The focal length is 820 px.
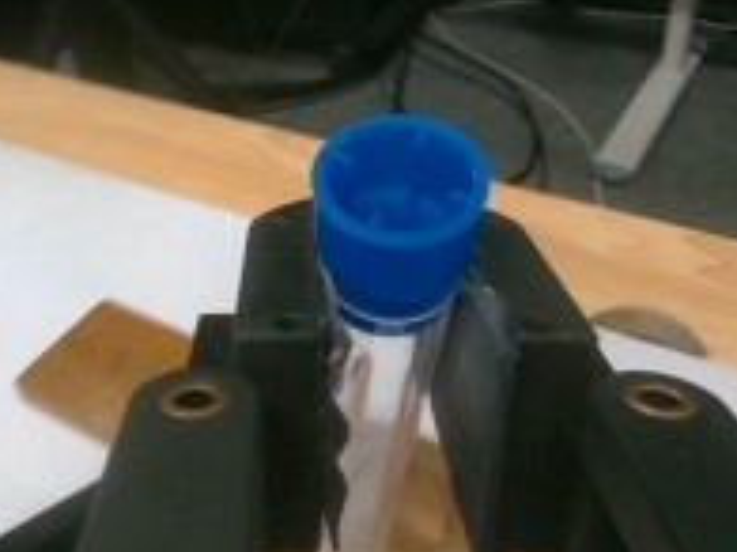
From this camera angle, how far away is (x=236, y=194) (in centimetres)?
44.0

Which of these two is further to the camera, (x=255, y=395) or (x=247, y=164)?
(x=247, y=164)

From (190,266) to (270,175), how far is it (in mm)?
102

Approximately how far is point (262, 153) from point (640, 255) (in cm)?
21.2

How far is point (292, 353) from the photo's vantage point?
0.070 metres

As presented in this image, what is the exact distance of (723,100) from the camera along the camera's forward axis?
1579mm

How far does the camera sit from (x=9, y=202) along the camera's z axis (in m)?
0.415

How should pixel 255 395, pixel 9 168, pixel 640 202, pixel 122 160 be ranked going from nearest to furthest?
pixel 255 395 → pixel 9 168 → pixel 122 160 → pixel 640 202

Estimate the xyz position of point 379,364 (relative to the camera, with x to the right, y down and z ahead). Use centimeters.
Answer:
(0.1, 0.9, 8.4)

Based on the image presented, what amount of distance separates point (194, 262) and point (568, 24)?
1681 millimetres

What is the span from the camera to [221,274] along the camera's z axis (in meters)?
0.364

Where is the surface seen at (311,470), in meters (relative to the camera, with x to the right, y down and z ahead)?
(-0.005, 0.018, 0.078)

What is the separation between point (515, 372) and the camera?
0.073m

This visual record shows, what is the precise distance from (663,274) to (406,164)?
0.333 metres

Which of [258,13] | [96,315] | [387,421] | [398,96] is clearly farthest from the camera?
[398,96]

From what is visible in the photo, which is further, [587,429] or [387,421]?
[387,421]

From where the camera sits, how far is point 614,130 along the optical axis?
1.487 meters

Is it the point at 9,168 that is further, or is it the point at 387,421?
the point at 9,168

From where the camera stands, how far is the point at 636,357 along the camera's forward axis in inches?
12.45

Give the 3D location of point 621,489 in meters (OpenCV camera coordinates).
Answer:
(0.019, 0.016, 0.064)

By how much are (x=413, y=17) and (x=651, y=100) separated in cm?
57.1

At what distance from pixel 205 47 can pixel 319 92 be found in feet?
0.823

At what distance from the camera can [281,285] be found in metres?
0.077
